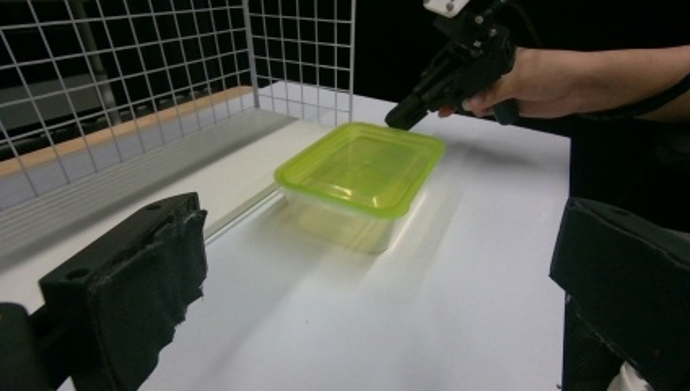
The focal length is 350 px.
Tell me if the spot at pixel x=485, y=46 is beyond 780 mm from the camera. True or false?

false

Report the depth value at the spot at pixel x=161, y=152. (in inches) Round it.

Somewhere near 15 in.

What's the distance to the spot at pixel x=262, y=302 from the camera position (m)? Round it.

Somewhere near 0.24 m.

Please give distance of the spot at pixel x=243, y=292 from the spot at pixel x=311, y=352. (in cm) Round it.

~7 cm

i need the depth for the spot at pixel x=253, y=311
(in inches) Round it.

Looks like 9 in.

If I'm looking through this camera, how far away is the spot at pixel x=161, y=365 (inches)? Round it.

Approximately 8 in.

